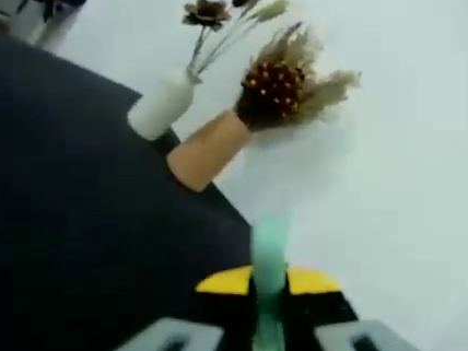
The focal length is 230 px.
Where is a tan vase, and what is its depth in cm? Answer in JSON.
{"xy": [207, 152], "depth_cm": 35.4}
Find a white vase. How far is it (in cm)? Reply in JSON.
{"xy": [161, 104], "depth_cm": 33.8}
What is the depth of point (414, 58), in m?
0.472
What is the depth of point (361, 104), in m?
0.484
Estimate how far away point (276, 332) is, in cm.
8.8
